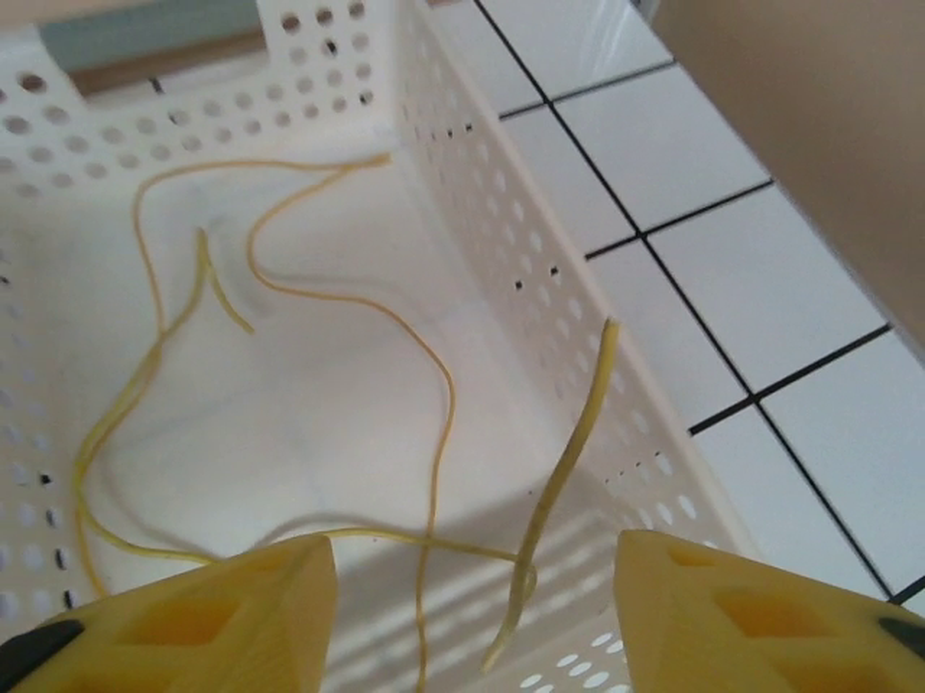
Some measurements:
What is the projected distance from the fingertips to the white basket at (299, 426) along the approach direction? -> Estimated 13.6 cm.
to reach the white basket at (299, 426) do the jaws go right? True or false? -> false
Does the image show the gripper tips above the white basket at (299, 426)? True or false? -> False.
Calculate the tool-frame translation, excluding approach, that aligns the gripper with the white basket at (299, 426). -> It's 7.2 cm to the left and 6.5 cm down in the gripper's frame.
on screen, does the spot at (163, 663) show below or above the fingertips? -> The spot at (163, 663) appears below the fingertips in the photo.
